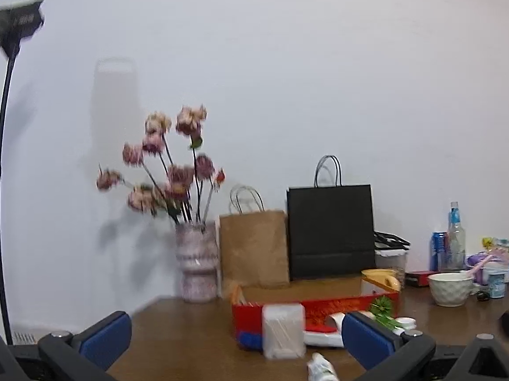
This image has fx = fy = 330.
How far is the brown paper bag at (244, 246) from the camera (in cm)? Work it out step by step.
Actual size ≈ 20.8 cm
Edges: (220, 248), (286, 245)
Apparent size = sqrt((286 - 220)^2 + (248 - 245)^2) = 66 px
Distance = focal length * actual size / apparent size = 330 * 20.8 / 66 = 104.0 cm
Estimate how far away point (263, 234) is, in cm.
100.1
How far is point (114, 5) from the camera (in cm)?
111.8
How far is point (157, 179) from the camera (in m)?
1.092
